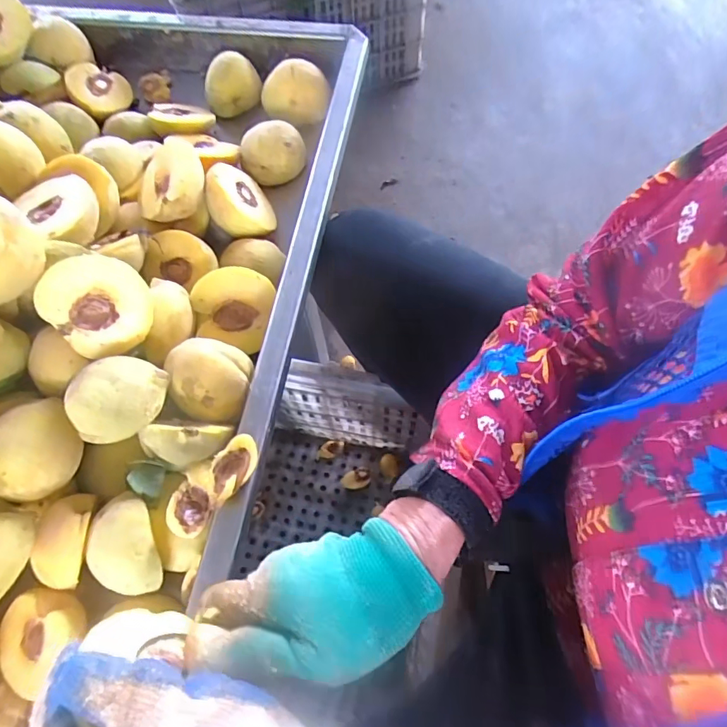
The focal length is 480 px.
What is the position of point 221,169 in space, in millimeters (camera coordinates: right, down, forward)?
(-130, -179, 442)

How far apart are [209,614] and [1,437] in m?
0.19

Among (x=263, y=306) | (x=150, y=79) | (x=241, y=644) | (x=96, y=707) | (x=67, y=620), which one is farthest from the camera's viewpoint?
(x=150, y=79)

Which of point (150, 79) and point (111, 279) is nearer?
point (111, 279)

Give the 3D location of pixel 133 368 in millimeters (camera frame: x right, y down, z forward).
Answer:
(-159, 3, 334)

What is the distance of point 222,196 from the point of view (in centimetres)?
42.9

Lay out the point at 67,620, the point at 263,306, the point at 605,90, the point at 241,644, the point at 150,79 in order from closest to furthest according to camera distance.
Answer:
the point at 241,644, the point at 67,620, the point at 263,306, the point at 150,79, the point at 605,90

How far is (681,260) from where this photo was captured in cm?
24.1

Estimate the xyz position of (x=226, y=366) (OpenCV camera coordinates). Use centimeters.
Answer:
(-9.9, 0.2, 34.7)

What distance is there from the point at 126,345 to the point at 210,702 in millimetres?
241

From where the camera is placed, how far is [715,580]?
0.19 m

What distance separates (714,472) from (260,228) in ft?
1.26

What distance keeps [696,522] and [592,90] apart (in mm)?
1101

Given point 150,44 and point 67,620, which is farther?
point 150,44

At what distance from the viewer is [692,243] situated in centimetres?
23.5

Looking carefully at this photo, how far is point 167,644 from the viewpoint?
0.777 ft

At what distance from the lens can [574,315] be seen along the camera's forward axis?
294mm

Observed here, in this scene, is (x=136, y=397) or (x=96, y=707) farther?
(x=136, y=397)

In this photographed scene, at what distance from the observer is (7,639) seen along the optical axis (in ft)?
1.02

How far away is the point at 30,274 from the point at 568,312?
351 mm

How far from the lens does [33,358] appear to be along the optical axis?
1.140ft

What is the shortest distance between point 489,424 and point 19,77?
2.001ft

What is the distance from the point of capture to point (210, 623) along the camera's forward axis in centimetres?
23.7
